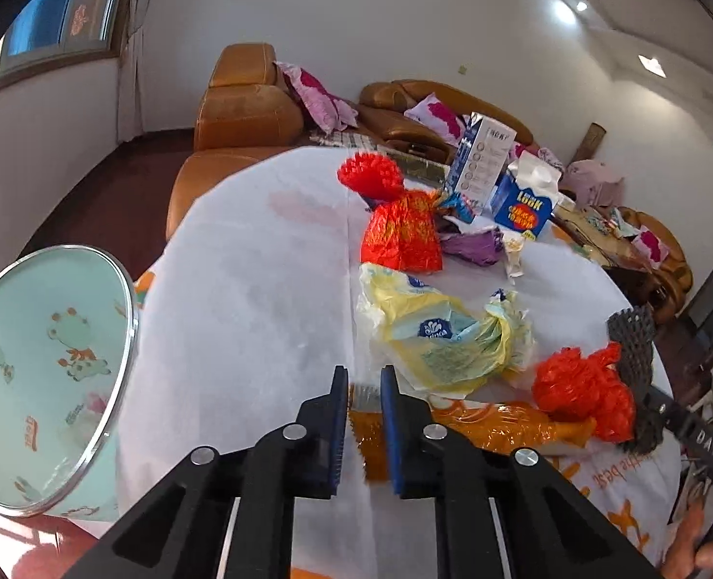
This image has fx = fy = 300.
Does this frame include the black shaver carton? no
Q: distance between the orange foil wrapper seen at column 500, row 427 and the surface at column 303, row 269? It may not be in the frame, in which case answer NOT_FOUND. around 152mm
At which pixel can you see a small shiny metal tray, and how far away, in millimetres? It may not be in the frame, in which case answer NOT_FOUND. NOT_FOUND
I'd like the distance from the camera to the yellow plastic bag seen at column 440, row 342. It may not be in the frame, in which case answer NOT_FOUND. around 136mm
What is the depth value of the red foil bag seen at column 402, row 235? It may not be in the frame, in which case answer NOT_FOUND. around 202mm
Locate a red plastic bag and estimate the distance from the camera (millimetres). It may not be in the frame, in which case answer NOT_FOUND. column 581, row 390, 122mm
